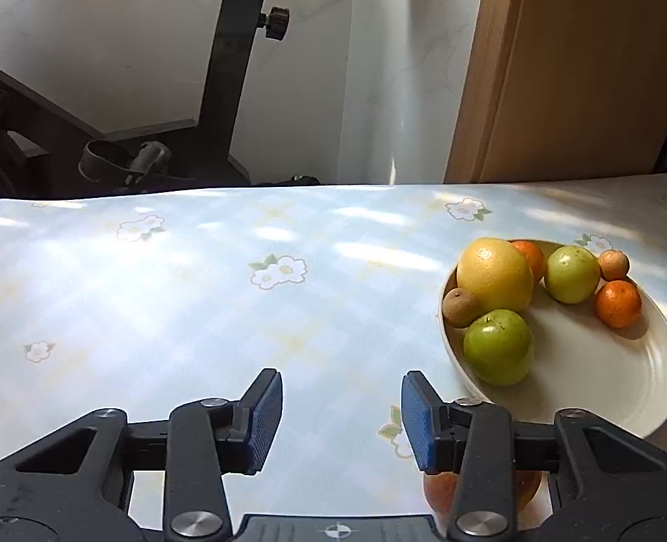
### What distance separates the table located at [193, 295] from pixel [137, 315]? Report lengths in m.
0.05

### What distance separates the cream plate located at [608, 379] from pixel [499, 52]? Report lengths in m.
0.33

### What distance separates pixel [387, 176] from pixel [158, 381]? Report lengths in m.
0.66

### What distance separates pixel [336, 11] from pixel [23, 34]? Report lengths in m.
0.69

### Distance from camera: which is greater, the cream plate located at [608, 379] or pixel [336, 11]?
pixel [336, 11]

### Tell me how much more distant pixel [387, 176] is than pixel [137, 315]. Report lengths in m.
0.53

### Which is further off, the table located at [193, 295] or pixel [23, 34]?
pixel [23, 34]

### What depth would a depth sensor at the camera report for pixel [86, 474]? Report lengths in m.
0.07

